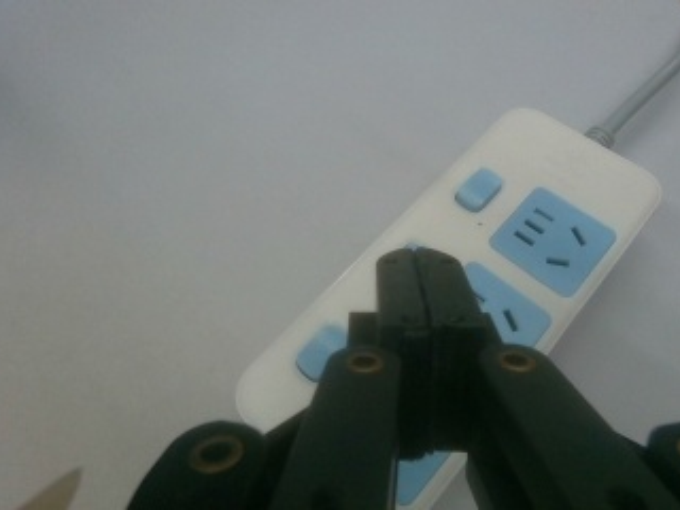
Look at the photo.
Looking at this photo, what's the depth of the spot at pixel (79, 122) in centimetres?
=> Approx. 25.9cm
Looking at this photo, what's the depth of the spot at pixel (275, 379) in centimetres?
=> Approx. 15.2cm
Seen from the camera, which is farther off, the spot at pixel (32, 290) or the spot at pixel (494, 398)?
=> The spot at pixel (32, 290)
Between the spot at pixel (321, 321) and the spot at pixel (277, 69), which is at greater depth?
=> The spot at pixel (277, 69)
Calculate the distance from the spot at pixel (551, 64) to the spot at pixel (79, 122). Use centimetres.
=> Approx. 25.7cm
